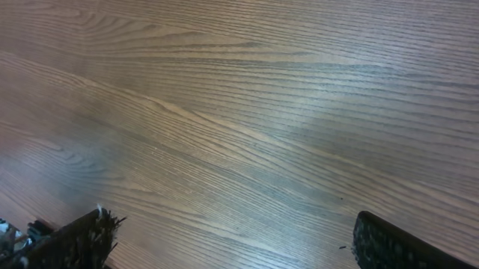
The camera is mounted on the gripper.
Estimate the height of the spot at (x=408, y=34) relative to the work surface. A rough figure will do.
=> Approx. 0cm
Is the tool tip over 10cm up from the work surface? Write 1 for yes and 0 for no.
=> 1
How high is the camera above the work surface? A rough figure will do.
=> Approx. 34cm
